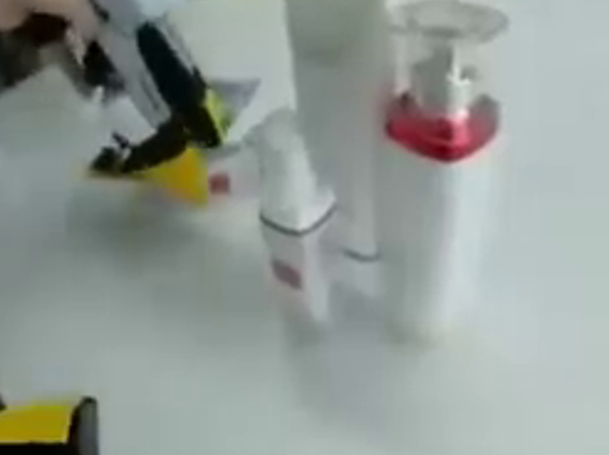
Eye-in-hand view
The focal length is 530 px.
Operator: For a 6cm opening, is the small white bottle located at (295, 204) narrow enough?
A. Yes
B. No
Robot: A
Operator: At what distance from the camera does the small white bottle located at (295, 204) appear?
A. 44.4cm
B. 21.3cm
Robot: B
